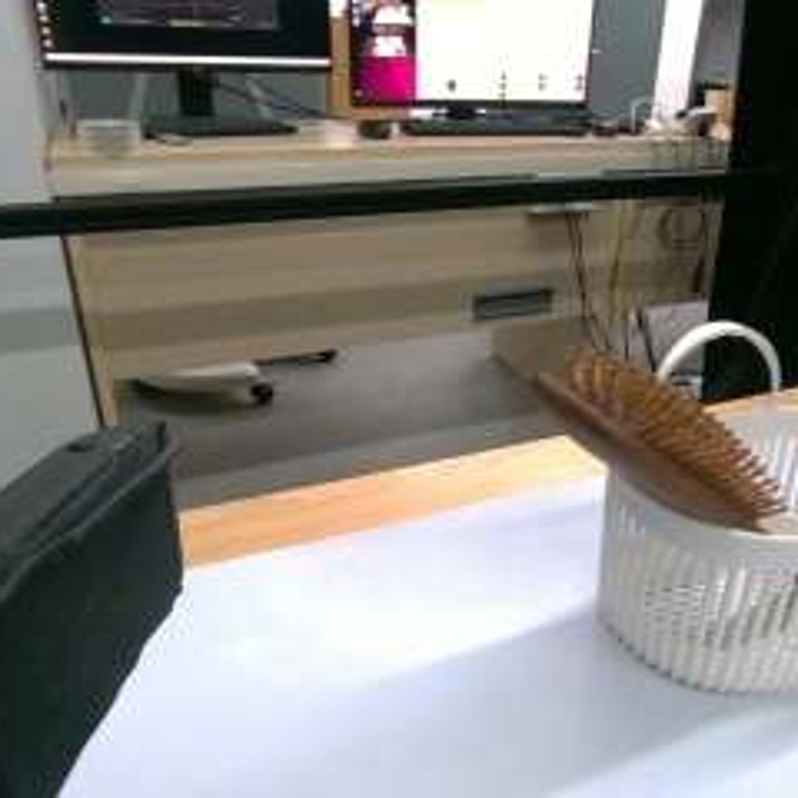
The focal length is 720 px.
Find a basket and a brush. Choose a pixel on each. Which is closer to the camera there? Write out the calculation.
Basket: at (743, 606), depth ≈ 32.7 cm
Brush: at (640, 423), depth ≈ 28.9 cm
Depths: 28.9 < 32.7
Answer: brush
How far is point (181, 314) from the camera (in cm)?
139.4
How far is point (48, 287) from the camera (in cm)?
125.3
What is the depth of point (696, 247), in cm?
180.6
